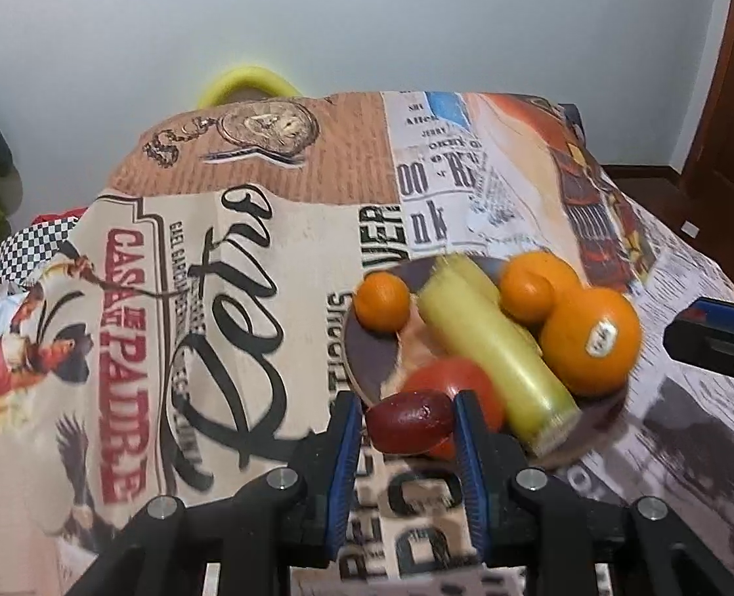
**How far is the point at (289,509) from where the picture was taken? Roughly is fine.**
~7 centimetres

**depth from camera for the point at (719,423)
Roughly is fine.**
~20 centimetres

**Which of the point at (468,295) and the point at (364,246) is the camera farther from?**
The point at (364,246)

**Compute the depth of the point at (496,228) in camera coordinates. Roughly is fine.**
~37 centimetres

